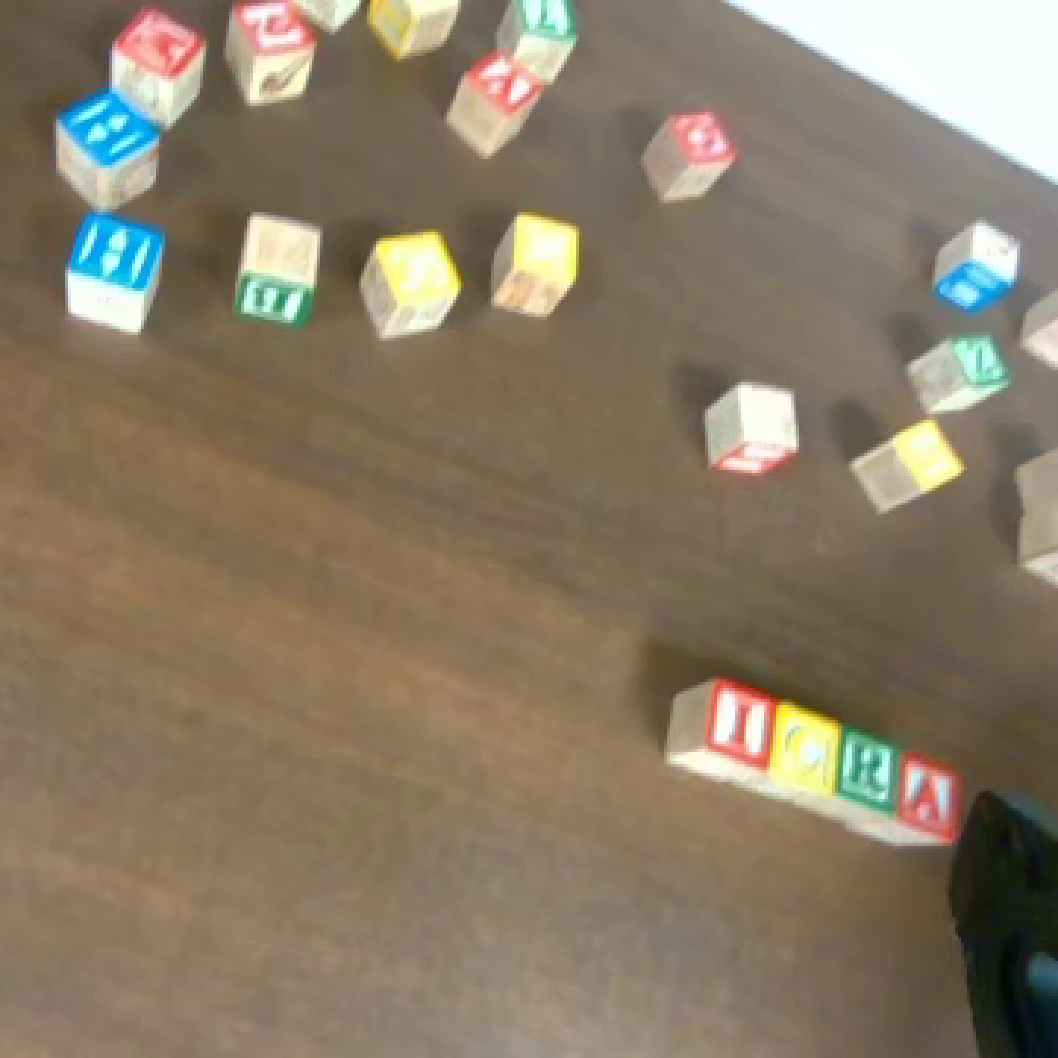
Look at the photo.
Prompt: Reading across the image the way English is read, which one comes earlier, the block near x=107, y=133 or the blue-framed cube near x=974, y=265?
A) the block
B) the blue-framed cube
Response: A) the block

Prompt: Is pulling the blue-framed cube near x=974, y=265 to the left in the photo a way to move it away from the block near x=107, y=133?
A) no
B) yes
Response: A) no

